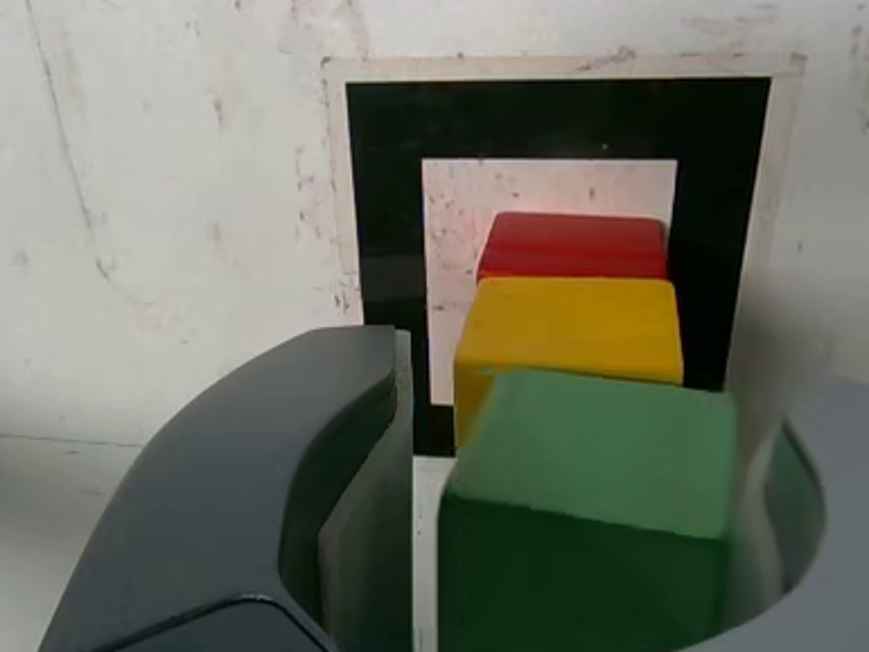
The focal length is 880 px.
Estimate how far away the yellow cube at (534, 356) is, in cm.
16.0
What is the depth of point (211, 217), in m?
0.237
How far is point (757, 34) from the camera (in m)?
0.187
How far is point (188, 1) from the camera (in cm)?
20.8
